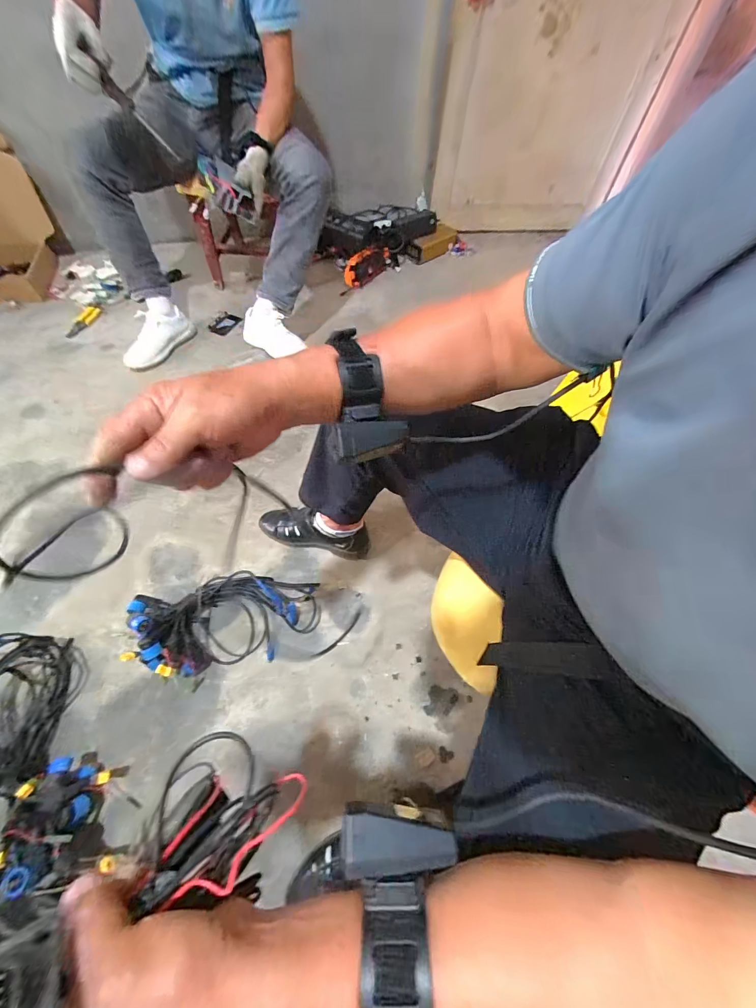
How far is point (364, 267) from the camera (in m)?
1.404
